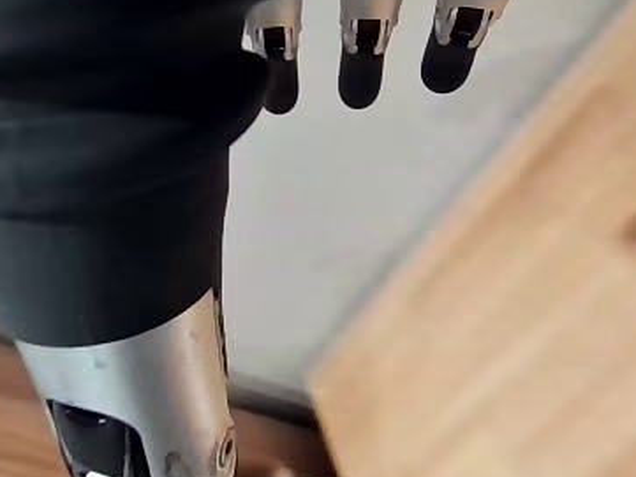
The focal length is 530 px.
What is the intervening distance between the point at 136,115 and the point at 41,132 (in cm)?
1.0

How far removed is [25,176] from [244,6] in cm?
3.0

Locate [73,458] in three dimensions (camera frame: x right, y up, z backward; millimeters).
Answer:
(-37, -33, -79)

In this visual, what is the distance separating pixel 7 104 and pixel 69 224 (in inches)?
0.58

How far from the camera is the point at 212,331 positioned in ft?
0.267

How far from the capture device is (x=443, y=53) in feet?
0.529

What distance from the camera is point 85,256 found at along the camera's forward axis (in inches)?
2.46

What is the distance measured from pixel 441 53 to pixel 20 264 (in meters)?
0.137

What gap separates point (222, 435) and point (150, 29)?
0.210 feet

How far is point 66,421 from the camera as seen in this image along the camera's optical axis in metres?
0.076

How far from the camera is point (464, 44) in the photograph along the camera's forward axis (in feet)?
0.516

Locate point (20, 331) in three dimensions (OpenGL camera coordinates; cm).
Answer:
(-4.0, -1.2, -6.9)

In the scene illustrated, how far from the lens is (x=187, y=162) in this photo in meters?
0.062

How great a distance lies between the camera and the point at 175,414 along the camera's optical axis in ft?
0.257

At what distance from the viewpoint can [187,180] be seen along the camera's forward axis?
0.064 metres

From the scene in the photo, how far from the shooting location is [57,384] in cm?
7.3

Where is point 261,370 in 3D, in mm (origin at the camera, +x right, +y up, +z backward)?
(-64, -147, -595)
